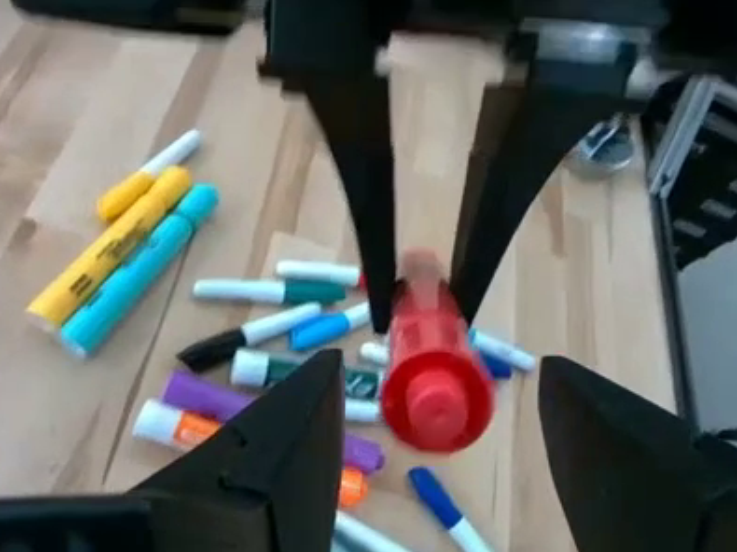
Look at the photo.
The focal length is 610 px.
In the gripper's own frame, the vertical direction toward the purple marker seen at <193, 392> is down.
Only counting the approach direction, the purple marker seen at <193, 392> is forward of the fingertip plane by 16.7 cm.
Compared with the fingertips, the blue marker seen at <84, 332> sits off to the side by 16.3 cm left.
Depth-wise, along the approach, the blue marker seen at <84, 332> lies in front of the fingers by 17.0 cm.
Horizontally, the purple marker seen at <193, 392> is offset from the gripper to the left.
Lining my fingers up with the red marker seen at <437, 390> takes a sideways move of 0.4 cm left.
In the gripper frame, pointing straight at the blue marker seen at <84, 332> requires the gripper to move down.
